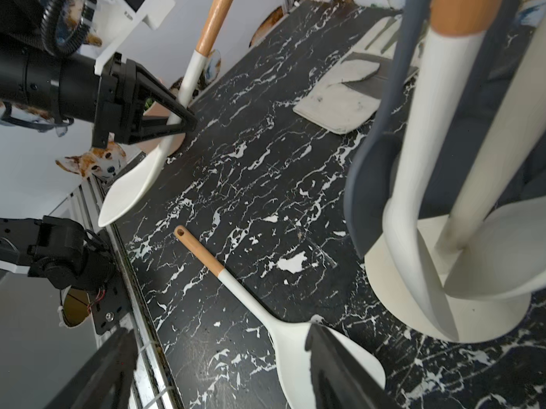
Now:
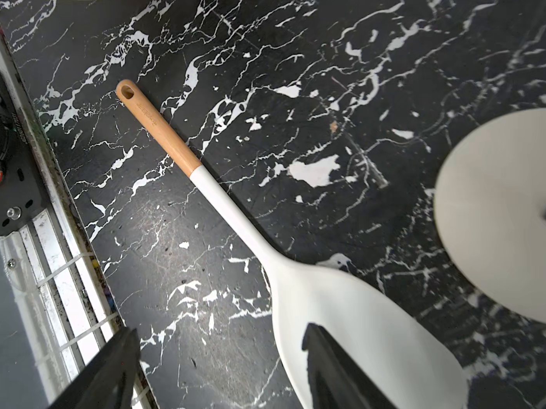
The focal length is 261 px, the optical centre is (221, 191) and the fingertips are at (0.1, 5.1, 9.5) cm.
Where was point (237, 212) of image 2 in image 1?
[248, 296]
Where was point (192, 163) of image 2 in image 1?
[219, 268]
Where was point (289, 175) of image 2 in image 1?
[278, 268]
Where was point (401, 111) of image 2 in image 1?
[336, 220]
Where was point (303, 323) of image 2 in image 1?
[298, 366]
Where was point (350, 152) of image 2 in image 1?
[311, 248]
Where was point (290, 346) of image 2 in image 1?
[291, 386]
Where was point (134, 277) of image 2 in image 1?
[185, 353]
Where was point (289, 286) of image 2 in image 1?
[285, 340]
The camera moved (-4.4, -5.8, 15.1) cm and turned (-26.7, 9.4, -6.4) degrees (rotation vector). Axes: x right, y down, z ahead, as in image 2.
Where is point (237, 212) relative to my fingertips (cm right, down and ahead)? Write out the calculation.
In image 1: (248, 296)
Lens distortion: small, but non-square pixels can throw off triangulation
Depth by eye ≈ 22.4 cm
Right of the camera = (x − centre x) × depth ÷ focal length = (237 − 221) × 22.4 ÷ 261 = 1.4 cm
Down from the camera = (y − centre y) × depth ÷ focal length = (212 − 191) × 22.4 ÷ 261 = 1.8 cm
Offset = (right, down, depth) − fingertips = (1.4, 1.8, 22.4) − (0.1, 5.1, 9.5) = (1.3, -3.3, 12.9) cm
Between the fingers? no
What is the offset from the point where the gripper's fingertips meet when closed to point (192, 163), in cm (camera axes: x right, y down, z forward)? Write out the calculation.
In image 1: (219, 268)
Lens distortion: small, but non-square pixels can throw off triangulation
Depth by eye ≈ 23.5 cm
Right of the camera ≈ -2.7 cm
Down from the camera ≈ -2.3 cm
Offset = (right, down, depth) − fingertips = (-2.7, -2.3, 23.5) − (0.1, 5.1, 9.5) = (-2.8, -7.4, 14.0) cm
Between the fingers? no
